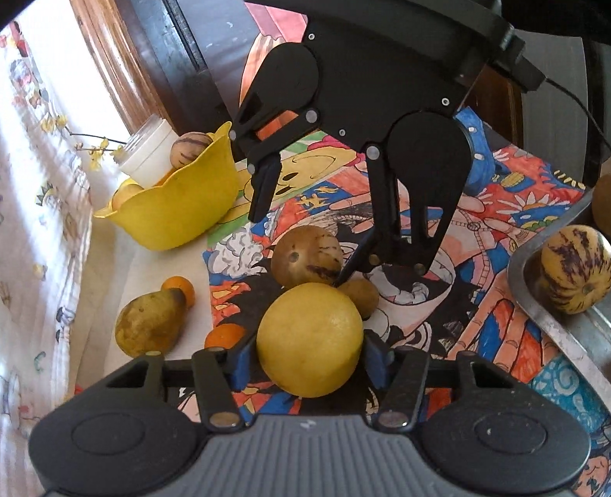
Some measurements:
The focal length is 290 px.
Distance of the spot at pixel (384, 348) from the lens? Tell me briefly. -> It's roughly 11.2 centimeters from the lens.
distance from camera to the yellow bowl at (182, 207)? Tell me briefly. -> Looks like 29.9 centimeters.
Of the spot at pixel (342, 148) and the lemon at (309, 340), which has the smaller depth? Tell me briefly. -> I'd say the lemon at (309, 340).
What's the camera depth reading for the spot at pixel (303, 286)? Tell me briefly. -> The spot at pixel (303, 286) sits about 14.0 centimeters away.
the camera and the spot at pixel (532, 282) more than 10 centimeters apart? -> yes
